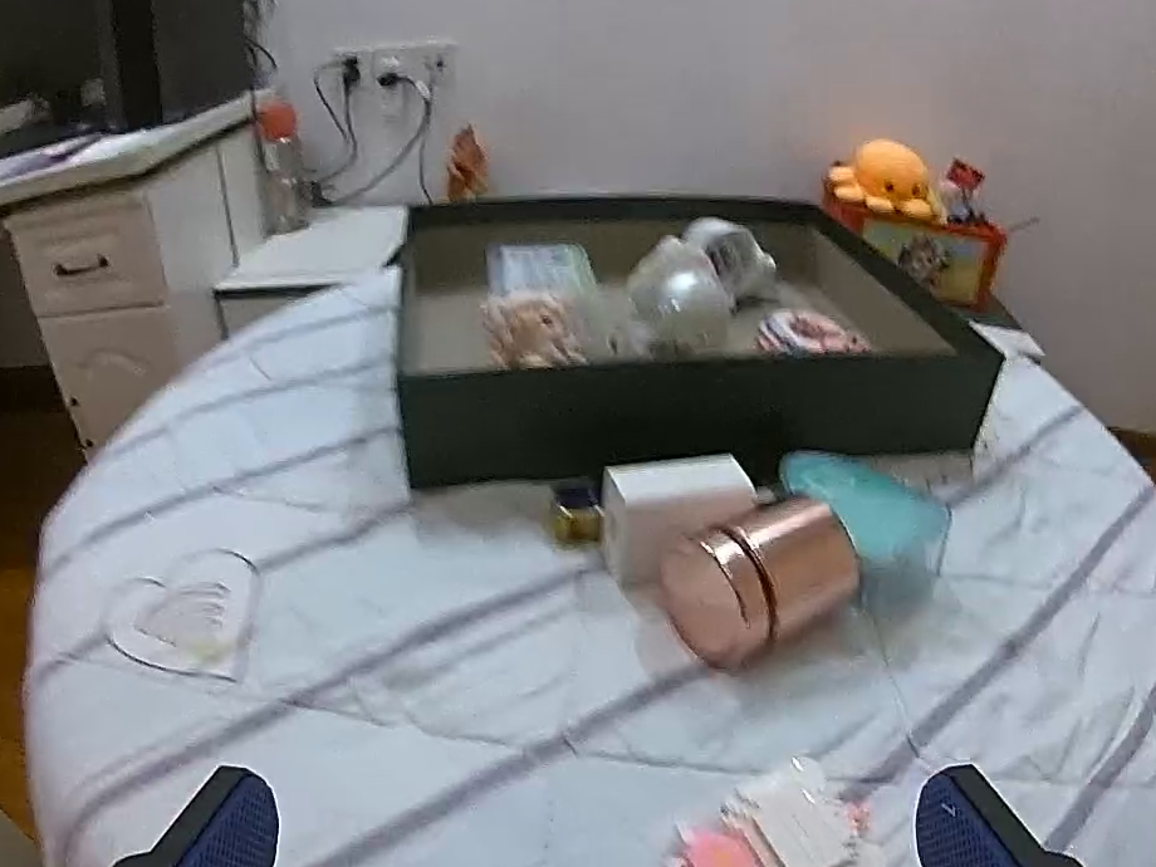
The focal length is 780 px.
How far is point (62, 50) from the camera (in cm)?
103.7
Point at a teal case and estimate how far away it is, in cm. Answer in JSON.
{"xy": [885, 508], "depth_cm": 27.5}
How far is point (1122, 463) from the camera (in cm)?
36.3
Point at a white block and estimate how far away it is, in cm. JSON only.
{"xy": [670, 494], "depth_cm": 26.6}
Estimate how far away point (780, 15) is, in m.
1.171
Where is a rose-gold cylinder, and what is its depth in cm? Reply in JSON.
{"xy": [760, 579], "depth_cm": 23.4}
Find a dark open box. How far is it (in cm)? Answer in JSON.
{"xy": [684, 427], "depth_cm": 31.9}
